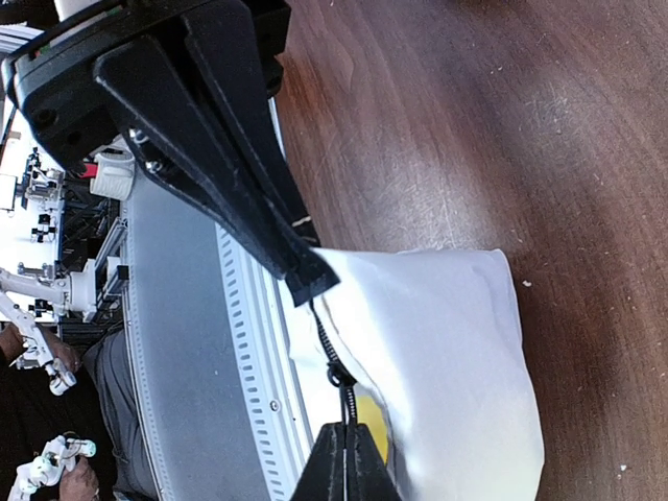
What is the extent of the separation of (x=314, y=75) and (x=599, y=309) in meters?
0.295

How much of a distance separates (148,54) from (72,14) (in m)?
0.038

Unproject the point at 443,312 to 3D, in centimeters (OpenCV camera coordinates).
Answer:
(2.9, 1.8, 9.6)

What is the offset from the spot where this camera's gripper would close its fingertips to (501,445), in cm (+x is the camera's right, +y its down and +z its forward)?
(5.0, 0.8, 0.0)

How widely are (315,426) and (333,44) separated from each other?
33.8cm

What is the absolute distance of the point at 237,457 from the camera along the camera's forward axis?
0.339 meters

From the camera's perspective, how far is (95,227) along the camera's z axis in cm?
289.4

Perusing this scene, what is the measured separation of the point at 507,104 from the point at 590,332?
13.8 centimetres

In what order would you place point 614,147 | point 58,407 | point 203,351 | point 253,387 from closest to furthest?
point 614,147, point 253,387, point 203,351, point 58,407

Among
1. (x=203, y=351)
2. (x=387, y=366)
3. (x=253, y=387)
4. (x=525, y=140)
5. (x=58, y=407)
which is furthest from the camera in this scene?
(x=58, y=407)

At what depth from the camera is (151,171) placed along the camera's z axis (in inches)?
4.43

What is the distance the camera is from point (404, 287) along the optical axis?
0.093 m

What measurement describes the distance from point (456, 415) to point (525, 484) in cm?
5.4

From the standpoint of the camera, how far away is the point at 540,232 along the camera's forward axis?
0.561 ft

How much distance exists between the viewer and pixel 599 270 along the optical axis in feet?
0.483

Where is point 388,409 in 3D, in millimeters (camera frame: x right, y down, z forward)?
(13, 42, 85)

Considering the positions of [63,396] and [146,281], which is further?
[63,396]

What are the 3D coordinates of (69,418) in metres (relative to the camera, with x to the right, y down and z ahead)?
(-0.674, 0.425, 0.635)

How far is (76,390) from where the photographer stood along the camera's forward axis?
0.696 m

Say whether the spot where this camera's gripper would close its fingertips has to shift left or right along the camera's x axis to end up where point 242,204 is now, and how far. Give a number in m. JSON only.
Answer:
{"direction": "left", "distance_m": 0.026}

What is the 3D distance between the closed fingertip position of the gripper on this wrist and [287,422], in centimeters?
22.3

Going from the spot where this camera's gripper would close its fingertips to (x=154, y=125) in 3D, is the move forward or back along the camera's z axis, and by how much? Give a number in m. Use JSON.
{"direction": "back", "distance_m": 0.017}

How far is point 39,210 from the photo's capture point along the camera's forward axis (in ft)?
7.838

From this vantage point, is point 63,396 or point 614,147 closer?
point 614,147

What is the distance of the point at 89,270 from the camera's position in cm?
79.0

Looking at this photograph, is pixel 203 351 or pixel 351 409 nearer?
pixel 351 409

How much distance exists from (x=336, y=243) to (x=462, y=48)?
0.560 ft
